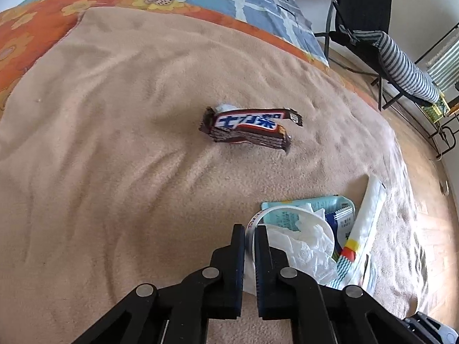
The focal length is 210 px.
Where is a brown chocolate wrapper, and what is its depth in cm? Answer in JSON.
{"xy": [250, 127], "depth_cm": 15.9}
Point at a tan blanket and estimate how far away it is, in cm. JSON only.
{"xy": [109, 166], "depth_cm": 12.5}
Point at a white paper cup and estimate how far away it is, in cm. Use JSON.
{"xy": [299, 231], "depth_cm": 13.7}
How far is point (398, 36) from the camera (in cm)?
106.4
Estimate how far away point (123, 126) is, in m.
0.140
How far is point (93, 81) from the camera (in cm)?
13.8
